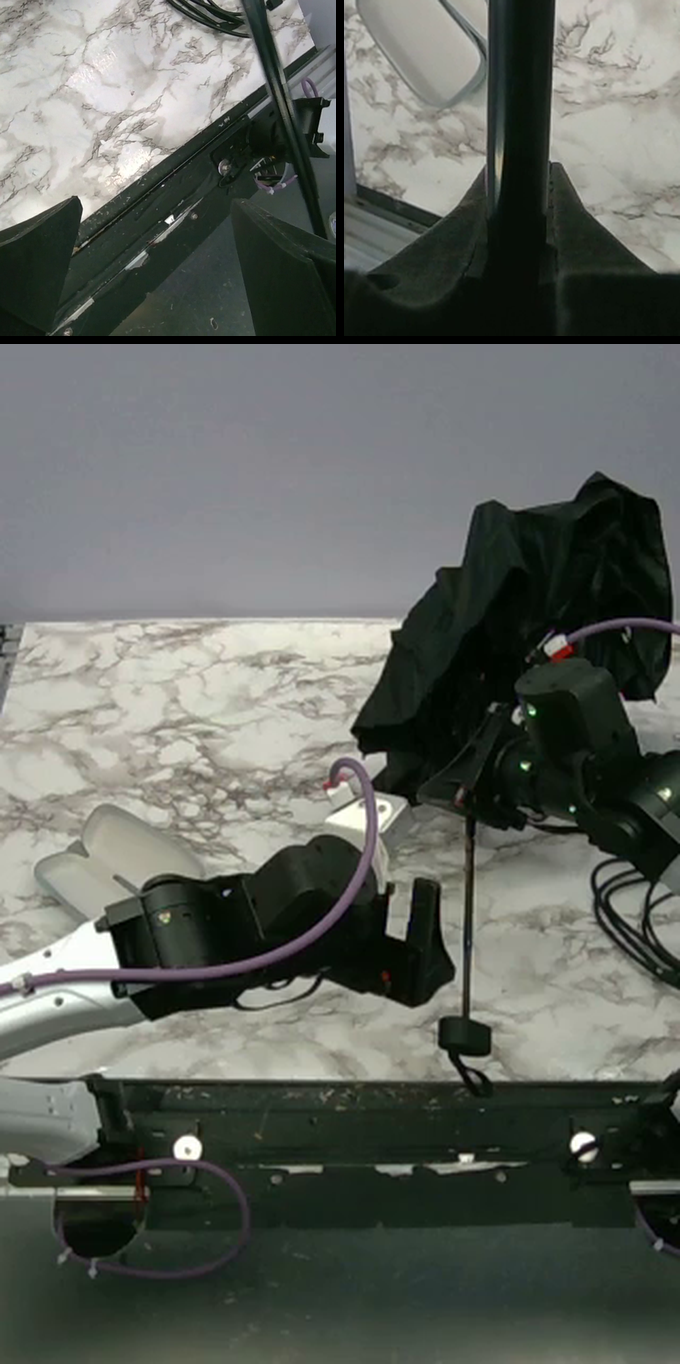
i need the depth for the spot at pixel x=579, y=69 approximately 46.6cm
How far are the spot at pixel x=383, y=176 and the spot at pixel x=509, y=65 from each other? approximately 65.8cm
Compute the depth of the spot at pixel x=469, y=43 in camera coordinates. approximately 55.5cm
